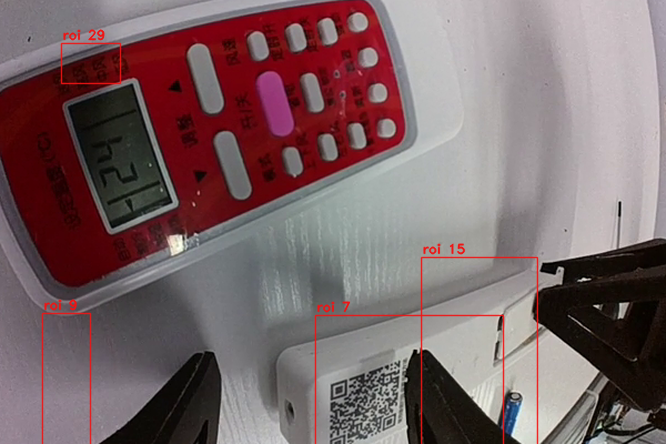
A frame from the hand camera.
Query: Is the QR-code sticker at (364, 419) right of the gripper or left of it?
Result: right
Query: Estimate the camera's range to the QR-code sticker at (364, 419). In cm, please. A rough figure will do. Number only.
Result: 10
